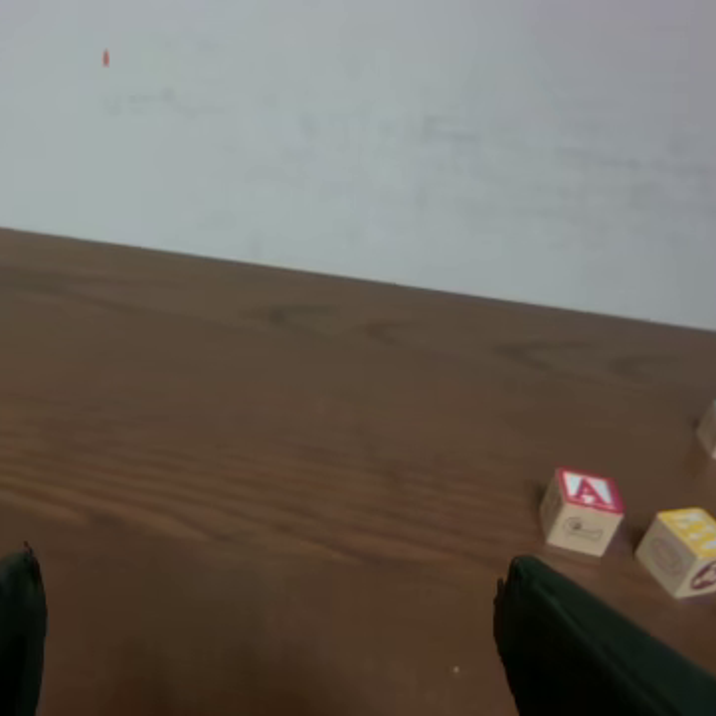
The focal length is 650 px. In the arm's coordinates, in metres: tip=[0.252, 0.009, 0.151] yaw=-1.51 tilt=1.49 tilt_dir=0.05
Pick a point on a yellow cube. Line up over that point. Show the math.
Yellow cube: pixel (693, 551)
Where the gripper would land: below the picture
Error right in the picture ≈ 0.220 m
Error up in the picture ≈ 0.152 m
Picture right, in the arm's axes = (cos(yaw), sin(yaw)) = (cos(-1.51), sin(-1.51)) = (0.061, -0.998)
Picture up, in the arm's axes = (-sin(yaw), cos(yaw)) = (0.998, 0.061)
Move = error right * picture right + error up * picture up = 0.220 * (0.061, -0.998) + 0.152 * (0.998, 0.061) = (0.165, -0.210) m
Goal = tip + move = (0.252, 0.009) + (0.165, -0.210) = (0.417, -0.201) m
Distance to move = sqrt(0.165^2 + (-0.210)^2) = 0.267 m
Lined up to begin with (within 0.02 m)? 0.267 >= 0.02, so no
